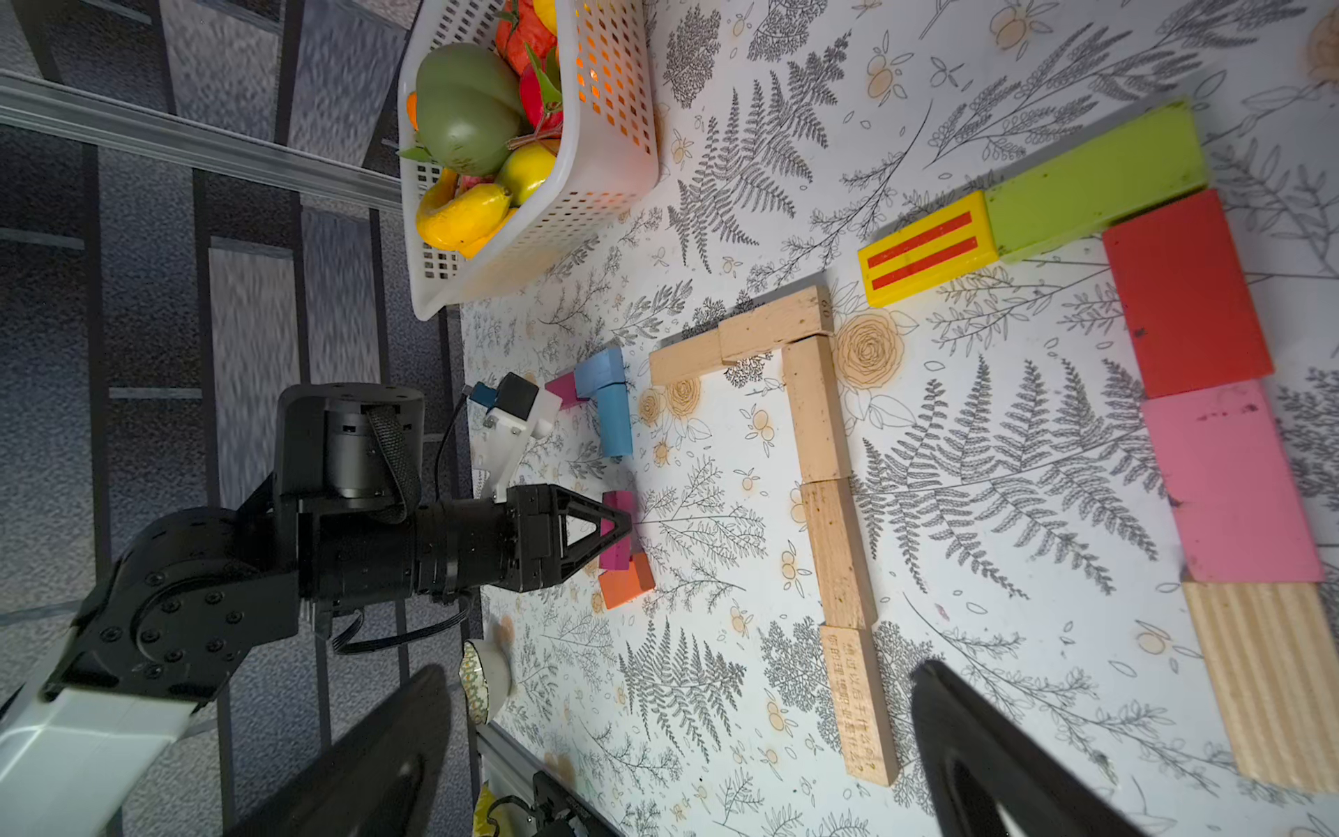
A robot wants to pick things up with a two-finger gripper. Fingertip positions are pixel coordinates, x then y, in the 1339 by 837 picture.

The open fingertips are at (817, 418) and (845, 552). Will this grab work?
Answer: No

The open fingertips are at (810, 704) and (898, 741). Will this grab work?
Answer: No

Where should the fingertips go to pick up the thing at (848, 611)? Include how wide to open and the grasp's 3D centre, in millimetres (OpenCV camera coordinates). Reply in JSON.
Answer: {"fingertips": [[790, 467], [873, 466]], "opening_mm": 52, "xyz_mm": [89, 25, 273]}

